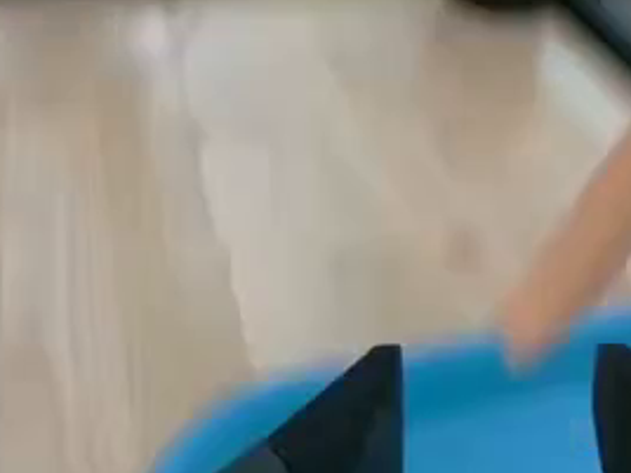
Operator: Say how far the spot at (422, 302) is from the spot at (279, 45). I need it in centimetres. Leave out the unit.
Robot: 23.0
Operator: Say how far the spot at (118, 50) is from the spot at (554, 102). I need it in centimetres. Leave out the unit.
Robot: 26.6
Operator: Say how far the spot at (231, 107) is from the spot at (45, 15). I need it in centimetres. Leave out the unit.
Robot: 15.1
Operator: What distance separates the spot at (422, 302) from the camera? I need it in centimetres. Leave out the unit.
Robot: 33.3
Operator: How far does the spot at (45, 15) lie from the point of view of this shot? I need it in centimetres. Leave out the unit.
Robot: 50.4
